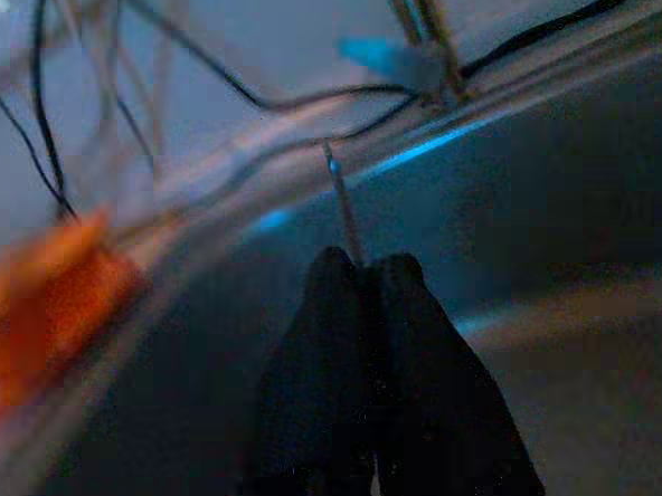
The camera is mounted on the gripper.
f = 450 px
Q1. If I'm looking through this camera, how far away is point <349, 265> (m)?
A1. 0.091

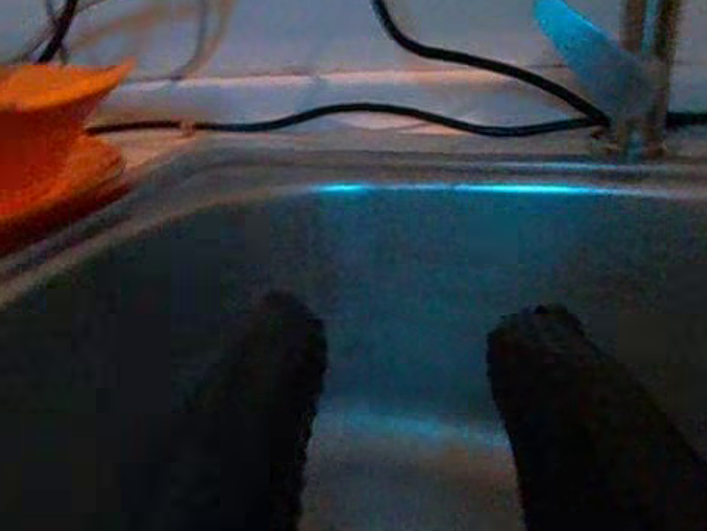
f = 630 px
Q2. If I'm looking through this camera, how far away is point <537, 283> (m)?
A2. 0.311

